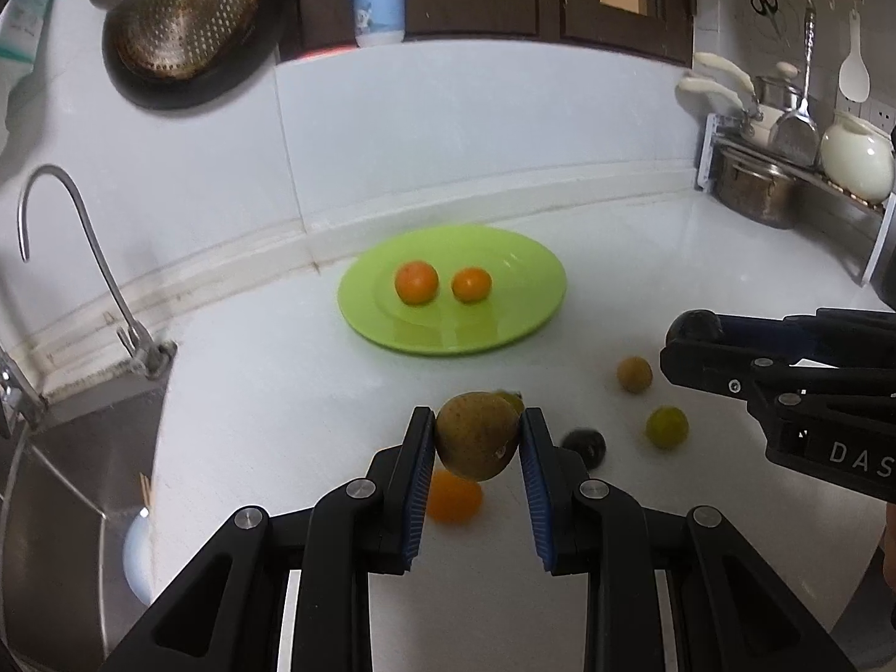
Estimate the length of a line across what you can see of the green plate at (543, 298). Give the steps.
True size ≈ 21.9 cm
Edges: (336, 296), (567, 285)
Size in pixels = √((567 − 336)² + (296 − 285)²) = 231 px
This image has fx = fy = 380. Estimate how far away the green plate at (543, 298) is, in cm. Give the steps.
Depth = focal length × true size ÷ size in pixels = 380 × 21.9 ÷ 231 = 36.0 cm
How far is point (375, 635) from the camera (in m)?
0.139
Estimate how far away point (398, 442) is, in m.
0.240
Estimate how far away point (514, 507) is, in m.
0.202
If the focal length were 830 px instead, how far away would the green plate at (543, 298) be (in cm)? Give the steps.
Depth = focal length × true size ÷ size in pixels = 830 × 21.9 ÷ 231 = 78.7 cm
